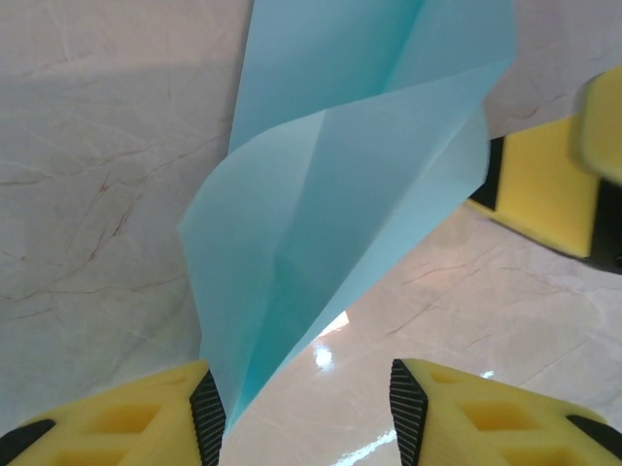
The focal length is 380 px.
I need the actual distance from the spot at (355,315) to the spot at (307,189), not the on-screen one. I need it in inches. 2.4 in
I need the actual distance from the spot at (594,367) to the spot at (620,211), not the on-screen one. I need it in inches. 6.3 in
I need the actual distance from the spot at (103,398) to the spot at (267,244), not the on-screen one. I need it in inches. 2.2 in
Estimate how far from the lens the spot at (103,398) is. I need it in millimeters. 70 mm
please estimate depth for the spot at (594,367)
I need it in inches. 9.7 in
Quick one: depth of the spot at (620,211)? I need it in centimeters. 14.1 cm
